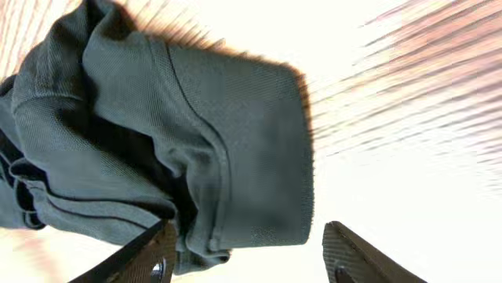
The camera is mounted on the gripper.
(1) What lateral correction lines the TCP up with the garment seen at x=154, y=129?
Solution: 5.5 centimeters left or so.
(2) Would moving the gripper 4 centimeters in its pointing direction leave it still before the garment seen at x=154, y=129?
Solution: yes
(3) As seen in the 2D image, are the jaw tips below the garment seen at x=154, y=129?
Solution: Yes.
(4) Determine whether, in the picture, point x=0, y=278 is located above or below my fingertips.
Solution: In the picture, point x=0, y=278 is below the fingertips.
